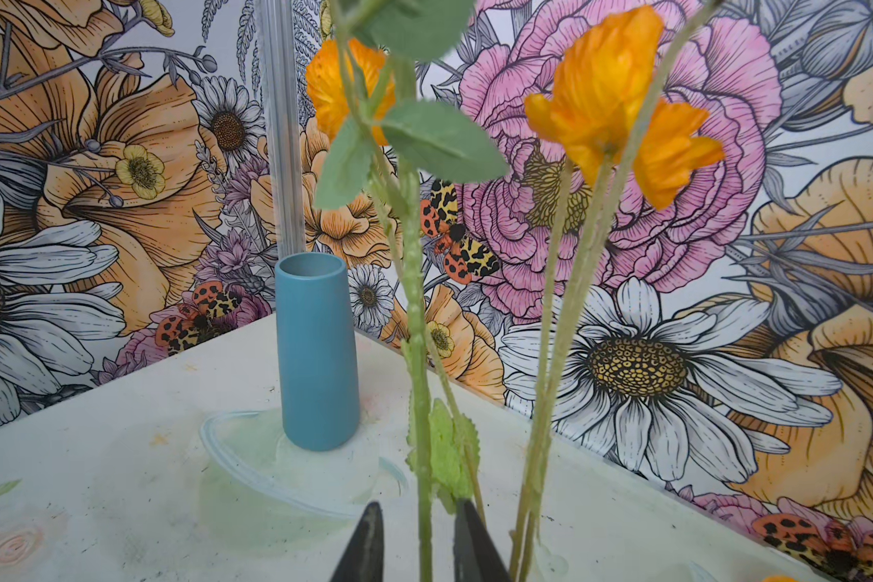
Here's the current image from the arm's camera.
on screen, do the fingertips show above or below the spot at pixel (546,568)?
above
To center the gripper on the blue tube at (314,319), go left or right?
left
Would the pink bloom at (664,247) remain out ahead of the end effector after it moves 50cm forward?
no
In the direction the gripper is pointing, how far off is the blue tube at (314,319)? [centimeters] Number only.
24.3
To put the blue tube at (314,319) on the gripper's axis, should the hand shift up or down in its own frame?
down
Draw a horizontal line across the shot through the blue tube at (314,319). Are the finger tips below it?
yes
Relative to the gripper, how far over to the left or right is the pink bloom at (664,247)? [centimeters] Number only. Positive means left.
-26.5
